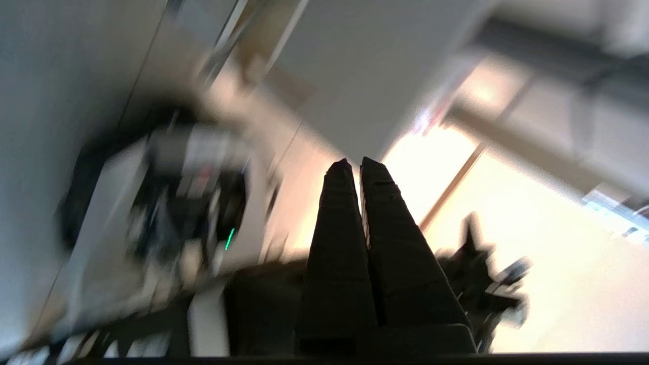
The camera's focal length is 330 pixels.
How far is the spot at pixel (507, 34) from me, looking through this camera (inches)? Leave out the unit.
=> 25.3
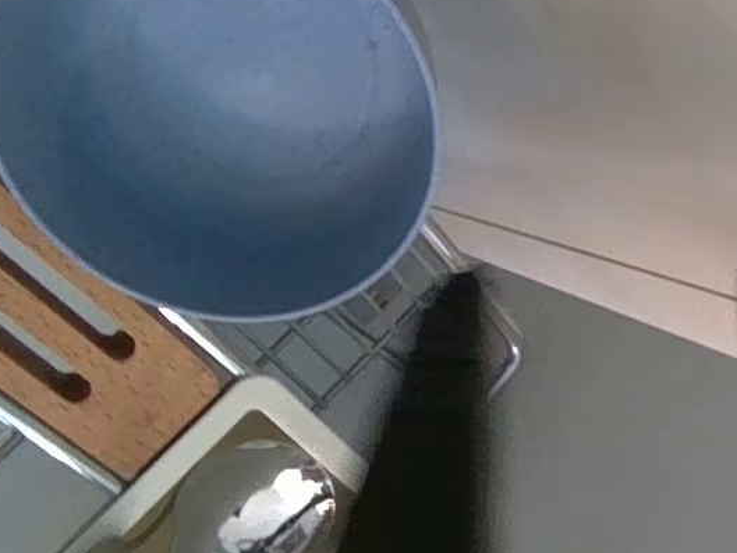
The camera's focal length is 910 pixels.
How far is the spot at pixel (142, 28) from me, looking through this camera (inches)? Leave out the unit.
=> 11.7
